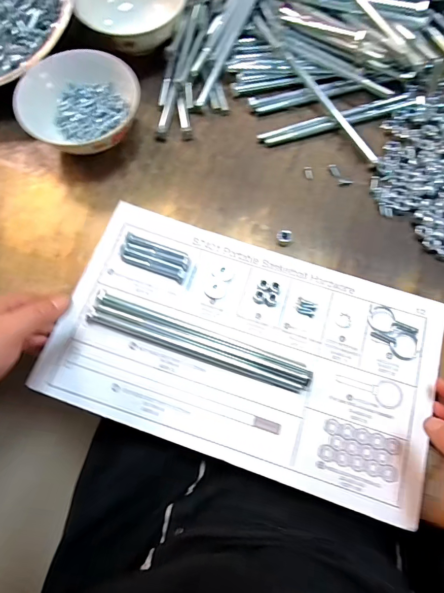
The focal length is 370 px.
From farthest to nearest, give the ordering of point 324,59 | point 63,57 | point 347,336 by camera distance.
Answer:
point 324,59
point 63,57
point 347,336

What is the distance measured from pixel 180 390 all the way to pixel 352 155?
0.357 m

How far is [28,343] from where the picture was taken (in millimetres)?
355

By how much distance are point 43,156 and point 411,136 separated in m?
0.464

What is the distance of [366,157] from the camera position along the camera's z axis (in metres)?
0.459

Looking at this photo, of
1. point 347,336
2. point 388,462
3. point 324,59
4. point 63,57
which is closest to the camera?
point 388,462

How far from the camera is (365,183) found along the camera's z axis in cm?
45.6

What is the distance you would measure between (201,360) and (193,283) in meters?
0.085

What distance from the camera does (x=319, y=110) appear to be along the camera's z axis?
1.597ft

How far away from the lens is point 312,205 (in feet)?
1.460

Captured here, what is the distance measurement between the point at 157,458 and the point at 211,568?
180mm

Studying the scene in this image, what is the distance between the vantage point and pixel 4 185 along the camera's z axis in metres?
0.448

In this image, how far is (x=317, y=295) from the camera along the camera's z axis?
40.6 centimetres

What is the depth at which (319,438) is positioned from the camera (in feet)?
1.180

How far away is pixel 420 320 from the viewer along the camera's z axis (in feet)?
1.302

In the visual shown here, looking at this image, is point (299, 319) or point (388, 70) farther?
point (388, 70)

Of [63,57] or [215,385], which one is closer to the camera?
[215,385]

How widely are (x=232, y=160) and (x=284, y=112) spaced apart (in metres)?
0.101

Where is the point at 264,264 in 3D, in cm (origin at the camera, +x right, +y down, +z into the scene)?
(4.8, -3.6, 41.8)

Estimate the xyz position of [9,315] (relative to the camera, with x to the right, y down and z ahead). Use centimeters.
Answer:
(-16.9, 1.5, 29.4)

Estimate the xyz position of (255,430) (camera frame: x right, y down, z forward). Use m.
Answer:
(0.032, 0.130, 0.361)

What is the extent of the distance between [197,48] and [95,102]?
0.161m

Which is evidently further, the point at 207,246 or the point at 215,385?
the point at 207,246
